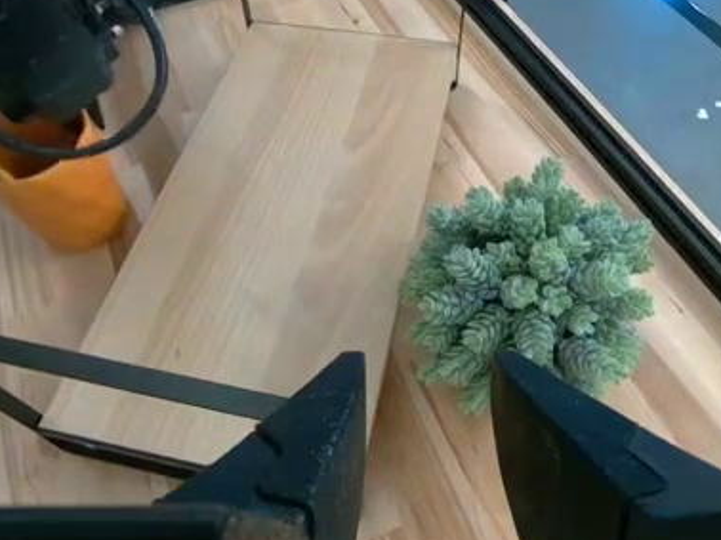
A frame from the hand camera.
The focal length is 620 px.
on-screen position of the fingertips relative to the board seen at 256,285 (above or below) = Below.
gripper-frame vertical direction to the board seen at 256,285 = Down.
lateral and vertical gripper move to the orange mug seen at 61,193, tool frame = 0.232 m to the left; 0.047 m down.
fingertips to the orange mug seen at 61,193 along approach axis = 0.328 m.
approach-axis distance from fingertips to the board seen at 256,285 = 0.293 m.
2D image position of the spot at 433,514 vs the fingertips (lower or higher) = Lower.
